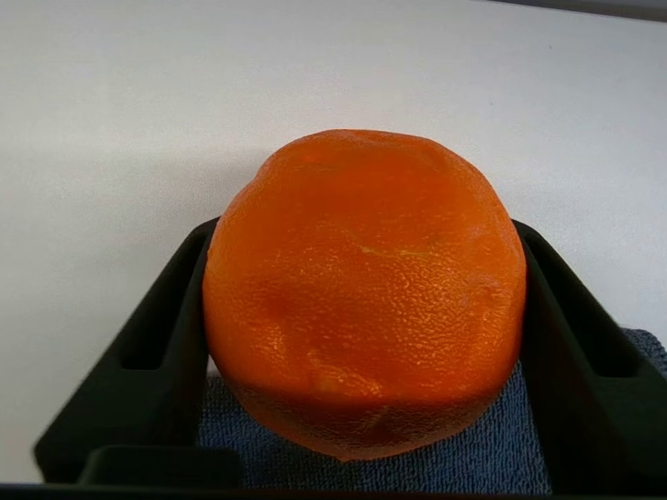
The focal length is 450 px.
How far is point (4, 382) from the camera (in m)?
0.15
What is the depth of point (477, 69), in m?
0.17
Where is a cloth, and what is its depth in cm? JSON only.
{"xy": [486, 460], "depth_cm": 14.3}
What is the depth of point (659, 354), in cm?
14.9
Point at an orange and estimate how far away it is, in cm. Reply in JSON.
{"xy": [363, 292], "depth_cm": 7.7}
